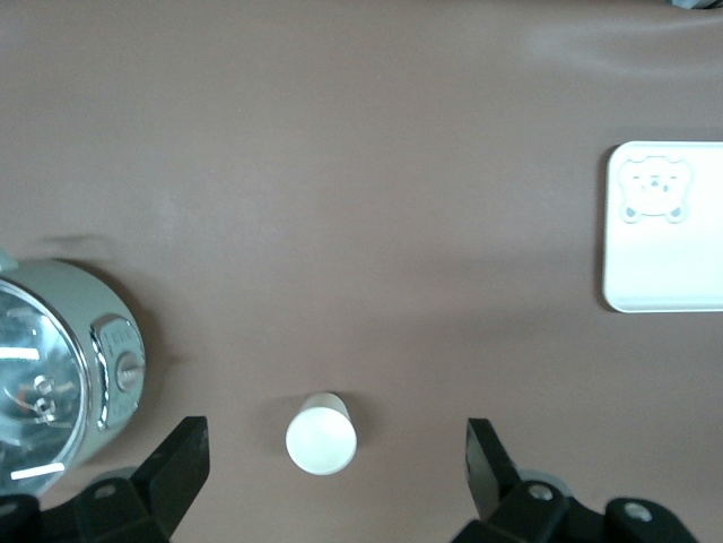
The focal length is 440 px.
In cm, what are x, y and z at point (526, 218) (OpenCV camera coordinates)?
(21.0, -7.5, 56.7)

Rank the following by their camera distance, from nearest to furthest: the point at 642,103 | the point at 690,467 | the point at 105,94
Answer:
the point at 105,94 < the point at 642,103 < the point at 690,467

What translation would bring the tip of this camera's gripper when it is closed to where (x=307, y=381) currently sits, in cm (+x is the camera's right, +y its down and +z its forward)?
(-6.4, 7.4, 40.5)

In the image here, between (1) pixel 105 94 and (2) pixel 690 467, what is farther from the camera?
(2) pixel 690 467

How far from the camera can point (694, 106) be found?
567 millimetres

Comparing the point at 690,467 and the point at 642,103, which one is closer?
the point at 642,103

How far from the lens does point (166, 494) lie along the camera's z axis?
4.72 inches

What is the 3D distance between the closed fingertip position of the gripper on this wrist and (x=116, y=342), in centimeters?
39.5

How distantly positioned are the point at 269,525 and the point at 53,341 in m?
0.353

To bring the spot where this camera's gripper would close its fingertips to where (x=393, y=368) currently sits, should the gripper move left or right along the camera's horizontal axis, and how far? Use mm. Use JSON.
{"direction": "right", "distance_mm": 48}

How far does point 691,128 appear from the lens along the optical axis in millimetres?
569

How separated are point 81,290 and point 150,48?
301 mm

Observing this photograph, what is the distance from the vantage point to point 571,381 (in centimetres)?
58.6

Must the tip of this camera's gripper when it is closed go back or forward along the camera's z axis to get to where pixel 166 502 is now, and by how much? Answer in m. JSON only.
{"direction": "back", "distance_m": 0.044}

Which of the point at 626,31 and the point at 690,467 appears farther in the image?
the point at 690,467

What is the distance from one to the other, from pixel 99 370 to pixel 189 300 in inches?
5.49

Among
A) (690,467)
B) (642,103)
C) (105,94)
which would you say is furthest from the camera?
(690,467)

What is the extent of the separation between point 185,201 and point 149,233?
6.0cm

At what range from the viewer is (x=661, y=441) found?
23.57 inches

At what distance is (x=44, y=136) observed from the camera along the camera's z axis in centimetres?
52.9

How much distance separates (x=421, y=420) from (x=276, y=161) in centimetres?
38.4

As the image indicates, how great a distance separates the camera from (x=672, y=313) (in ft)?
1.923

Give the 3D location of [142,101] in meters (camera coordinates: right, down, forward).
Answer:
(-0.272, -0.214, 0.532)

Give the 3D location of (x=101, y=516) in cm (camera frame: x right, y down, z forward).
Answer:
(-5.8, 5.2, 9.5)

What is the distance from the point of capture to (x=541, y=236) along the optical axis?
0.570 m

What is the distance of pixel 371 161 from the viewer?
55.2cm

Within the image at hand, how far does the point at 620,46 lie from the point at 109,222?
68.6 centimetres
